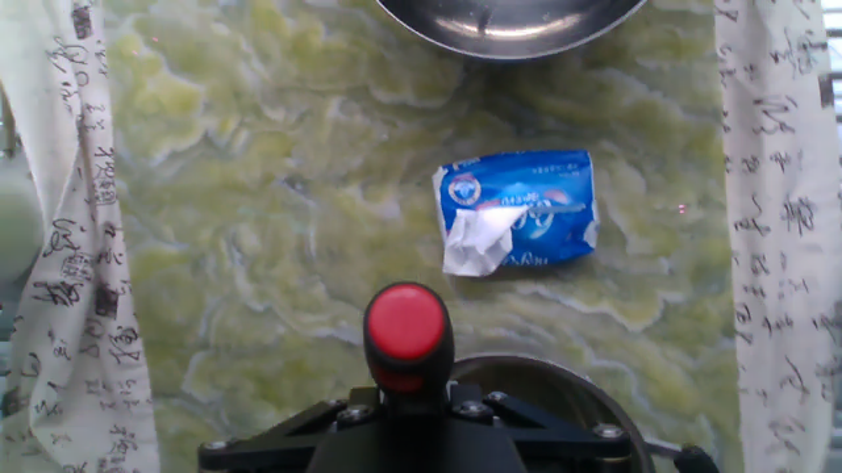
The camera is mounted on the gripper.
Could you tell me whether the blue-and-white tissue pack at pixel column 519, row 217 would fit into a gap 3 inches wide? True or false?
False.

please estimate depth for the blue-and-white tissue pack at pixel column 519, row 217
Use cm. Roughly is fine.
54 centimeters.

